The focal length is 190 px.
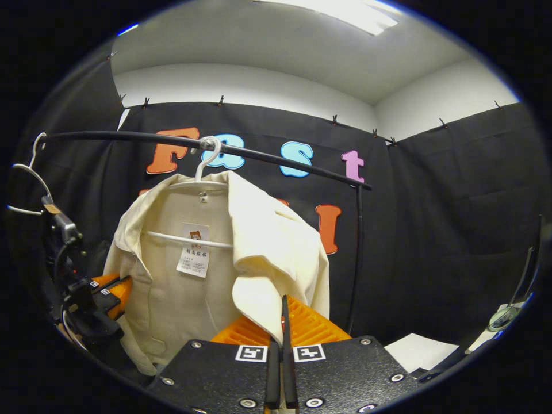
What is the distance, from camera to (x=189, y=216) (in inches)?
11.14

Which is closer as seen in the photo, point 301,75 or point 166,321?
point 166,321

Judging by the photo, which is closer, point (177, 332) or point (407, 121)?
point (177, 332)

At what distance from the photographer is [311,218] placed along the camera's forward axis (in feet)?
3.254

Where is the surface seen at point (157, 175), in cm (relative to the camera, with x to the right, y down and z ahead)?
(-64.0, -20.0, 83.8)

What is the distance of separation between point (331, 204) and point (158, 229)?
939mm

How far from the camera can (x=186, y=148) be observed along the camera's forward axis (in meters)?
0.896

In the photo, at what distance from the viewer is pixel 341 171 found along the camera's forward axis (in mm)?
1107

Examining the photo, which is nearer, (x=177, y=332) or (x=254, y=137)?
(x=177, y=332)

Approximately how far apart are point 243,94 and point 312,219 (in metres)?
1.782

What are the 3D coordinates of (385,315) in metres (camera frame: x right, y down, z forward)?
(0.793, 0.883, 0.932)

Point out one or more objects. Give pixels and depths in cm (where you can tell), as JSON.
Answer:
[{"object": "white ceiling", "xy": [282, 40]}, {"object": "hanging shirt", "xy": [253, 253]}, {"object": "black rail", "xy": [275, 159], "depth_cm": 36.5}, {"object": "bright light panel", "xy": [362, 11]}]

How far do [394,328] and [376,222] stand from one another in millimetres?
904

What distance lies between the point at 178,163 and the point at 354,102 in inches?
108.04

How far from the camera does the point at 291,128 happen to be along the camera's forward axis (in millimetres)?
1087

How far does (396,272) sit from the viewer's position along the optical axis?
1027 mm

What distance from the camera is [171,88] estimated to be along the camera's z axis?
1288 mm

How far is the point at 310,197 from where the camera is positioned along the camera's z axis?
3.332 feet
